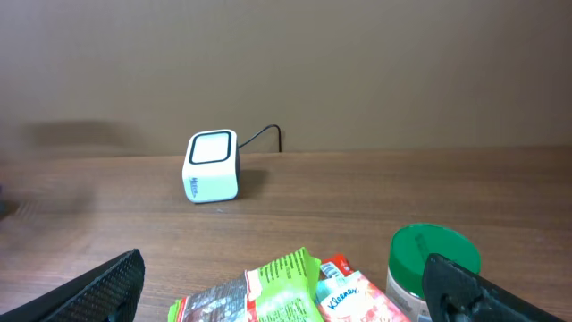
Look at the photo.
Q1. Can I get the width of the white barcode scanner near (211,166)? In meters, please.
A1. I'd put it at 0.093 meters.

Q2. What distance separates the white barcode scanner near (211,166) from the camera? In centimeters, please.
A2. Approximately 47.2 centimeters.

